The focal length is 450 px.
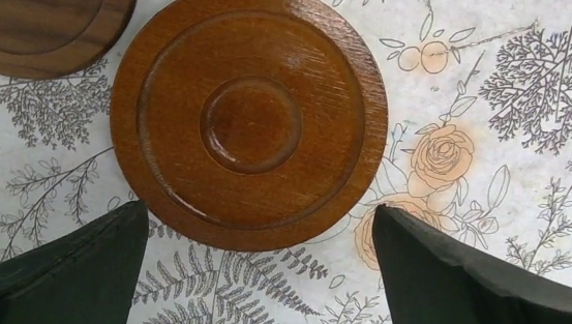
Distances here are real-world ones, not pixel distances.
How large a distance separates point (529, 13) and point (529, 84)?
2.8 centimetres

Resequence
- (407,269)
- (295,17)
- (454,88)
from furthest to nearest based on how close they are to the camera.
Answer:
(454,88) > (295,17) > (407,269)

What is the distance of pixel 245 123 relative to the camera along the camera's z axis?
180mm

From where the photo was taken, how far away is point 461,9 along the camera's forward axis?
175 millimetres

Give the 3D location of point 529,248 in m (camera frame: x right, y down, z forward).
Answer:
(0.113, 0.041, 0.211)

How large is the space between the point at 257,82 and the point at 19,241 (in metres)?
0.133

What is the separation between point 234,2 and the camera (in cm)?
16.2

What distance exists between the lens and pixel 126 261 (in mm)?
126

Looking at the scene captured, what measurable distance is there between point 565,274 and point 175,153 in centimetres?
19.1

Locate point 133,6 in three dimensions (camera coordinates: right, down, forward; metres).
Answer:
(-0.058, -0.059, 0.165)

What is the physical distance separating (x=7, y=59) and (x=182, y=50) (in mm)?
68

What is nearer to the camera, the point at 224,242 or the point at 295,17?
the point at 295,17

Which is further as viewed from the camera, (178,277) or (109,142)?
(178,277)

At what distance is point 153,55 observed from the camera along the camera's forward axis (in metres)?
0.165

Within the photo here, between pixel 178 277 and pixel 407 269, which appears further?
pixel 178 277

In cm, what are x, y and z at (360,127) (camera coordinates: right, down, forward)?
(3.0, -1.4, 17.9)

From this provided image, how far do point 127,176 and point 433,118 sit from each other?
129mm

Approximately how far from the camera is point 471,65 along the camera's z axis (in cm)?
18.2

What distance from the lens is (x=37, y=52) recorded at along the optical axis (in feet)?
0.548

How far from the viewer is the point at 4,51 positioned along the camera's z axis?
16.6cm

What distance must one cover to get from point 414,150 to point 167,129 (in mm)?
104

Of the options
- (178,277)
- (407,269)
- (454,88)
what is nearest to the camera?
(407,269)

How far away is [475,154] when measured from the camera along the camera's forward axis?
0.639 feet
